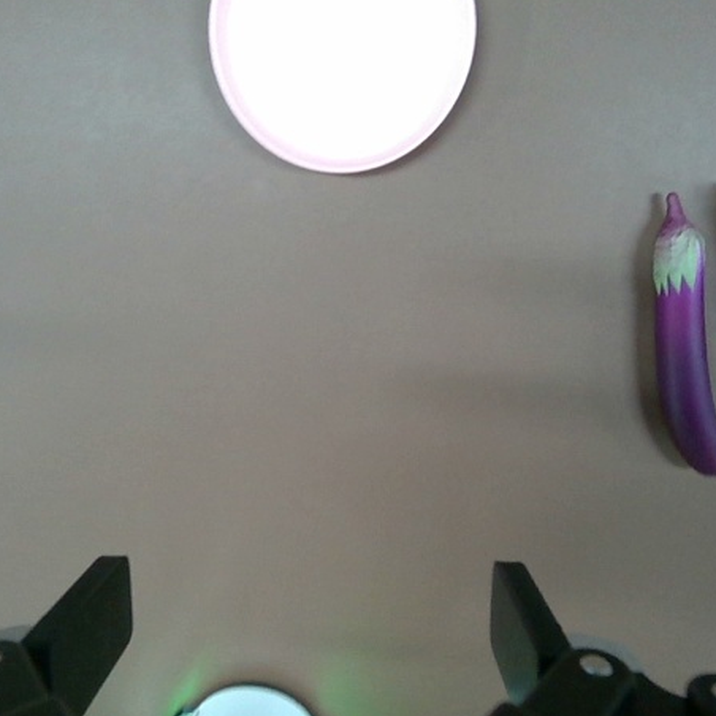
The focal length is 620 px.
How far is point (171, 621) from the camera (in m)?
0.649
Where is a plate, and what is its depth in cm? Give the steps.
Position in the image: (339, 72)
Opposite edges: (216, 75), (466, 75)
Span in the image = 466 - 216 = 250 px
True span ≈ 19.0 cm
Distance = focal length * true span / span in the image = 620 * 19.0 / 250 = 47.1 cm
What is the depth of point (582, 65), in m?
0.475
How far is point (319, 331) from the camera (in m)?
0.548
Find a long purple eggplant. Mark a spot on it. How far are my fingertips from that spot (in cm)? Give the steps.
Where the fingertips would meet: pixel (311, 597), depth ≈ 16.4 cm
Long purple eggplant: pixel (681, 346), depth ≈ 50.3 cm
Forward = object depth - fingertip depth = 50.3 - 16.4 = 33.9 cm
Right of the fingertips ≈ 28.4 cm
Down from the fingertips ≈ -7.8 cm
Straight-line distance = sqrt(forward^2 + right^2 + down^2) = sqrt(33.9^2 + 28.4^2 + (-7.8)^2) = 44.9 cm
